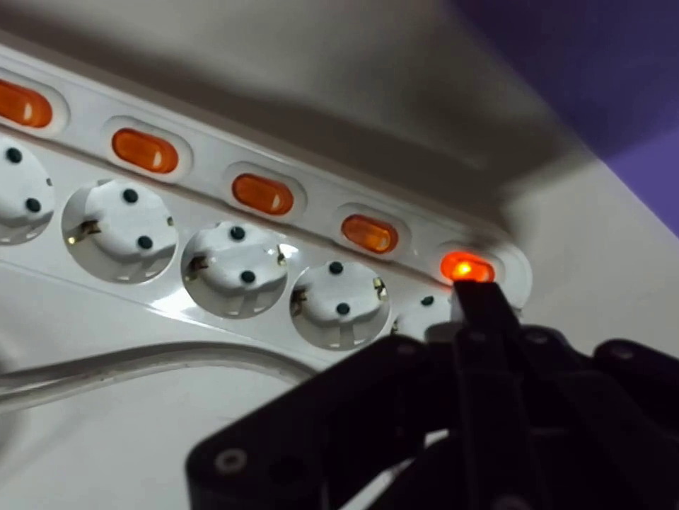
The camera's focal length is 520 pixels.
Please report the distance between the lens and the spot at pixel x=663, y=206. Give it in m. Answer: 0.230 meters
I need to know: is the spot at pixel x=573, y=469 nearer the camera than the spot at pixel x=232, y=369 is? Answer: Yes
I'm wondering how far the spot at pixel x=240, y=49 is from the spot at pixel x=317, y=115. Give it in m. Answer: 0.038 meters
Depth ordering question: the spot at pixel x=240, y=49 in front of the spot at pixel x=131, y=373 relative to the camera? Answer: Yes
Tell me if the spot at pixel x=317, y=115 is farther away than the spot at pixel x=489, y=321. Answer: Yes
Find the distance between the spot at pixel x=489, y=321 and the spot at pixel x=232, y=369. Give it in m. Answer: 0.156 meters
